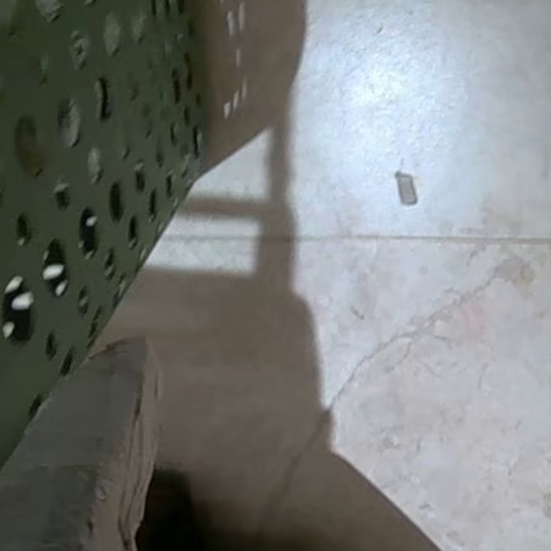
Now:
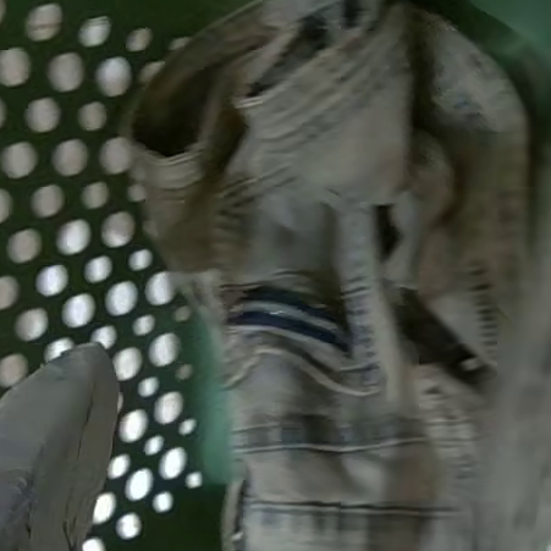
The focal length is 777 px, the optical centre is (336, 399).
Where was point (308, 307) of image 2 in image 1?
out of view
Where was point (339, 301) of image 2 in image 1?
out of view
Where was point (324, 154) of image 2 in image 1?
out of view
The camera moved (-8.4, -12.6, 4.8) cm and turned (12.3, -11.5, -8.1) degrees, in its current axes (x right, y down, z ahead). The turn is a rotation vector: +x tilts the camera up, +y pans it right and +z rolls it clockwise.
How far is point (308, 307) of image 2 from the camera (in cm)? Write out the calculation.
Same point in image 1: out of view, so can't triangulate
Estimated depth ≈ 37.2 cm
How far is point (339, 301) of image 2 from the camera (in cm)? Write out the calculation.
Same point in image 1: out of view, so can't triangulate
Estimated depth ≈ 36.6 cm
